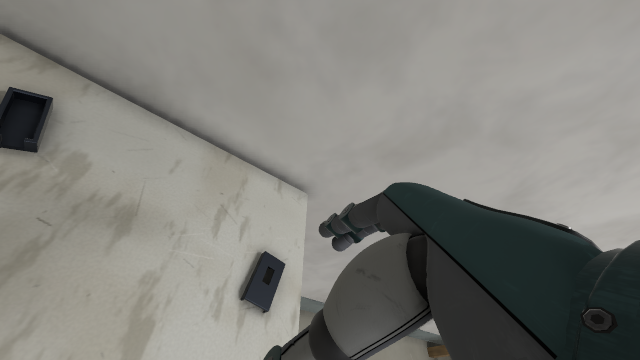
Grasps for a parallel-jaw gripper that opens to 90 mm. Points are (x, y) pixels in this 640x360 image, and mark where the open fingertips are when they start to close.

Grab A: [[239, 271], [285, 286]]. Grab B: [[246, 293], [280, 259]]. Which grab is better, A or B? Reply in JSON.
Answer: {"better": "A", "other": "finger_hits_object"}

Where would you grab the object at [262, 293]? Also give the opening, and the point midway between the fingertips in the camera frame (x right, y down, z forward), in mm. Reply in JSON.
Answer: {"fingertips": [[245, 270], [280, 291]], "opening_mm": 66, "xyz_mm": [-88, 158, 382]}

